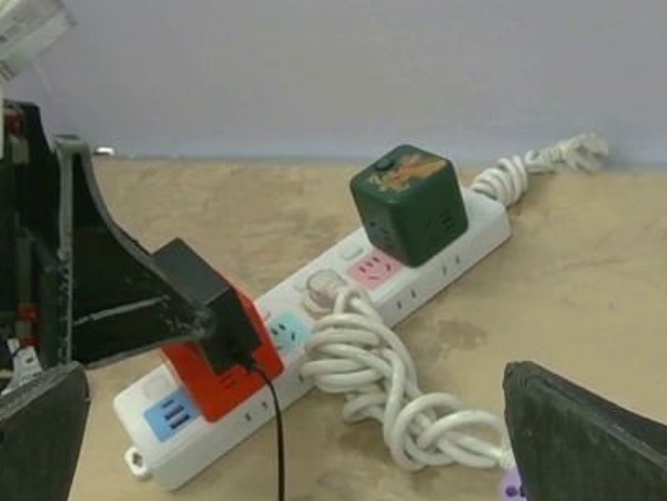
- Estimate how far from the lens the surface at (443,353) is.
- It's 18.5 in away.
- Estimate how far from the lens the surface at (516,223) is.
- It's 21.4 in away.
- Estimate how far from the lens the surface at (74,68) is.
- It's 33.0 in away.
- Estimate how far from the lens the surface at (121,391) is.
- It's 21.0 in away.
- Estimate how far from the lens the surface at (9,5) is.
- It's 11.0 in away.
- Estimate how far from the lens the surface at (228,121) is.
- It's 30.5 in away.
